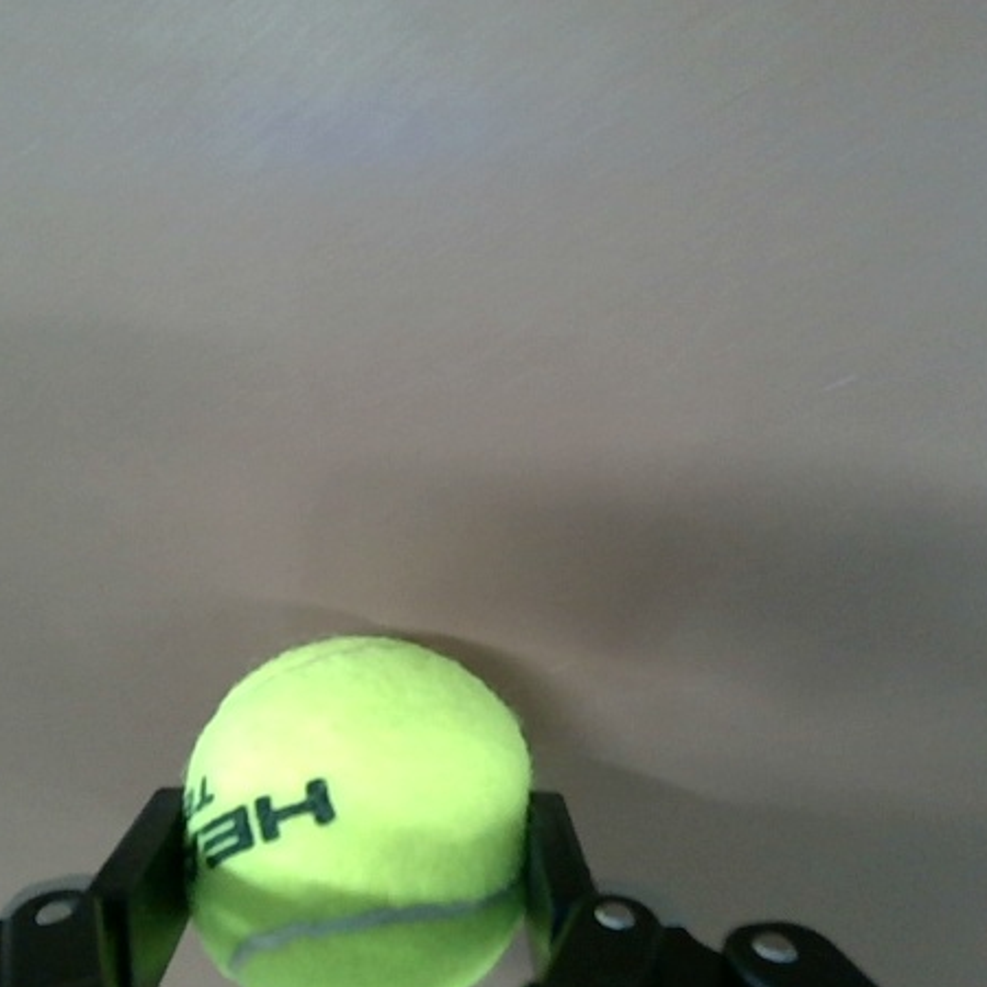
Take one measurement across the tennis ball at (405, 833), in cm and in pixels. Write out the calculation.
Physical size ≈ 5.4 cm
Opposite edges: (187, 833), (525, 833)
Apparent size = 525 − 187 = 338 px
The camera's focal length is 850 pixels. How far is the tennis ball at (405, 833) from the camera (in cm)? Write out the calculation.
Distance from the camera = focal length × physical size ÷ apparent size = 850 × 5.4 ÷ 338 = 13.6 cm
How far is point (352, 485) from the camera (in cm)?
16.1
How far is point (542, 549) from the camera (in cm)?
15.8
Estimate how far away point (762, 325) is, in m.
0.140
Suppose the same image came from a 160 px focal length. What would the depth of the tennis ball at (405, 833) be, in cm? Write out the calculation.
Distance from the camera = focal length × physical size ÷ apparent size = 160 × 5.4 ÷ 338 = 2.6 cm
